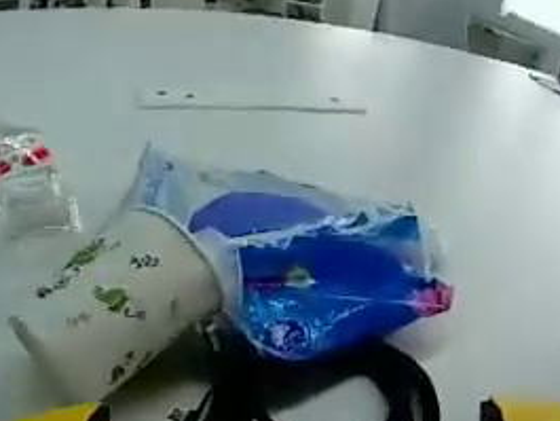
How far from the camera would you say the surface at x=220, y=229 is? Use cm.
around 28.9 cm
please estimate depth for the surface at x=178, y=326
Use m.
around 0.184 m
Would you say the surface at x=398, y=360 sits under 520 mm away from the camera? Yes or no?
yes
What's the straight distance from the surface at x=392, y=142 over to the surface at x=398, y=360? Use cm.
around 33.0 cm
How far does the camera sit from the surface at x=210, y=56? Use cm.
around 65.7 cm
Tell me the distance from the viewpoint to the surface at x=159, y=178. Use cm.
around 31.2 cm
